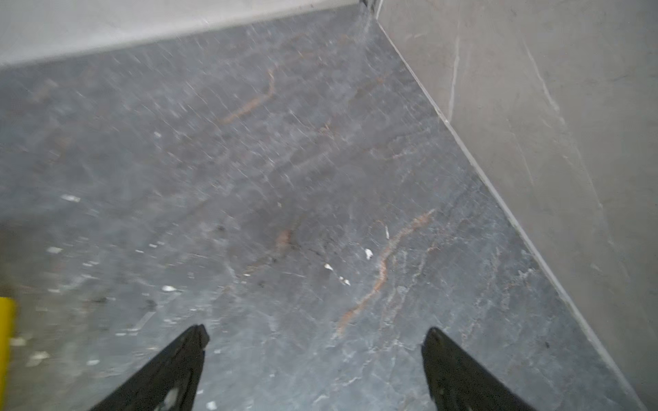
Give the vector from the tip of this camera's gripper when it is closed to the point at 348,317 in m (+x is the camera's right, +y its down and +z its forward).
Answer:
(0.033, 0.057, 0.142)

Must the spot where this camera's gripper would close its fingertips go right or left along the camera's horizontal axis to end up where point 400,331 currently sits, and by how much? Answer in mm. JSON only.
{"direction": "right", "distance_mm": 87}

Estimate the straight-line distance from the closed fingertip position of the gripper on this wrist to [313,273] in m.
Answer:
0.155

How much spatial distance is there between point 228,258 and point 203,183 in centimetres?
9.2

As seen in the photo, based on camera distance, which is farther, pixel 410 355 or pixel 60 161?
pixel 60 161

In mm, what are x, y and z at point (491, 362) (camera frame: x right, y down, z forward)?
(177, 149, 231)

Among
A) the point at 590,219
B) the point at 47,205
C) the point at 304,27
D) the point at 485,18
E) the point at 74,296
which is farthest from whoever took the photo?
the point at 304,27

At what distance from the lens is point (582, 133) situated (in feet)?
0.861

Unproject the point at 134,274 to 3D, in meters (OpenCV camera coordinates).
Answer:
(-0.185, 0.067, 0.235)

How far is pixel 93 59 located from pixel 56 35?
0.049 m

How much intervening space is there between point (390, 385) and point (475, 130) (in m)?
0.333

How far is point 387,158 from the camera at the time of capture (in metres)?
0.306

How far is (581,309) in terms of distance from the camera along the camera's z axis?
0.851ft

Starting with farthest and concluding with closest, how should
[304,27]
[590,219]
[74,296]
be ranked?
[304,27] → [590,219] → [74,296]

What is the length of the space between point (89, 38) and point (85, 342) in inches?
15.00

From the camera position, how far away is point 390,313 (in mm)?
240

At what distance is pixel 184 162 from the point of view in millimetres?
282

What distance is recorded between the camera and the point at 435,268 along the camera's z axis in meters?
0.260

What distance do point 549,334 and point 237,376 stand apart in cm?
32.2

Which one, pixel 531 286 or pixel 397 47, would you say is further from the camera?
pixel 397 47

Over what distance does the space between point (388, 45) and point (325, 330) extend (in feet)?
1.348

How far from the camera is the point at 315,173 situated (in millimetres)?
290

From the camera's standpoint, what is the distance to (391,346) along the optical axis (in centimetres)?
23.0

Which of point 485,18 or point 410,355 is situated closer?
point 410,355

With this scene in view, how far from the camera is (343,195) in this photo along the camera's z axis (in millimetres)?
282

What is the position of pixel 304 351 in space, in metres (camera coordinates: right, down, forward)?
(-0.011, 0.133, 0.223)

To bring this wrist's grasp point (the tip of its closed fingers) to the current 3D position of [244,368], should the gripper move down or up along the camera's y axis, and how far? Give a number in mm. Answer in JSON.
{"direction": "down", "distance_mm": 92}
